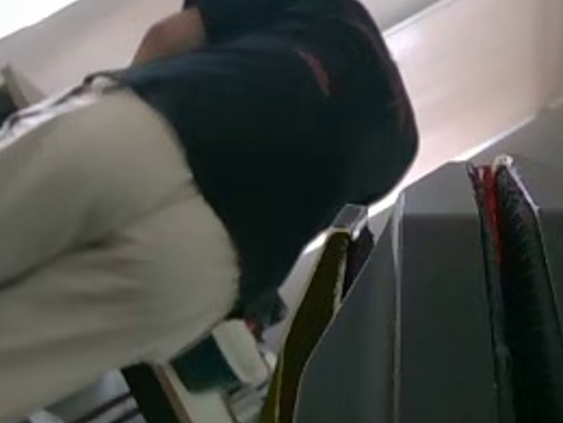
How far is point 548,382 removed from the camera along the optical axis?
0.209 feet

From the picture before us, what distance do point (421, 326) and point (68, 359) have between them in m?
1.007

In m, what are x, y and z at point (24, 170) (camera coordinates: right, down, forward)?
(-0.280, -0.048, 0.985)

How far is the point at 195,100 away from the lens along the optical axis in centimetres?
104.6

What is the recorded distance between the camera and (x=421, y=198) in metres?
0.084

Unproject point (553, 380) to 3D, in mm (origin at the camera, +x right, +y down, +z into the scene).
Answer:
(20, 13, 63)

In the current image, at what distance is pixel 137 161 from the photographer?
3.272 ft

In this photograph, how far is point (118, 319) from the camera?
1.035 meters

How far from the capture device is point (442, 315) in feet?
0.222

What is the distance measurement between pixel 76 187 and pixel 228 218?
18.5 centimetres

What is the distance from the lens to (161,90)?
3.417 ft

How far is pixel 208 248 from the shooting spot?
3.431 ft

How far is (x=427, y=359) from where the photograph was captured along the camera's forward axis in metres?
0.065

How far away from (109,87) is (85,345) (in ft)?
0.980

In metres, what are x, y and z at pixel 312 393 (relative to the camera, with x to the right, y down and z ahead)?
(0.003, 0.014, 0.069)

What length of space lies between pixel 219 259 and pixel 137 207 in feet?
0.391

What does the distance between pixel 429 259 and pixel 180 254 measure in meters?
0.968
